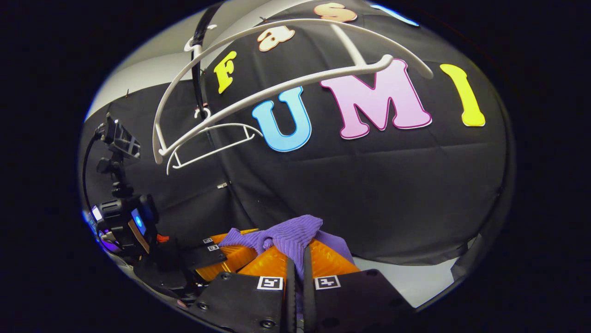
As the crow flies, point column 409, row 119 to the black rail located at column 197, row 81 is 22.2 inches.
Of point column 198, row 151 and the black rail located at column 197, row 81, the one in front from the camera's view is the black rail located at column 197, row 81.
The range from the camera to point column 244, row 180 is 35.1 inches.
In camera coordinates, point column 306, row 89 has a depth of 18.3 inches.
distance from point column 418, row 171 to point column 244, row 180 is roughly 35.5 inches
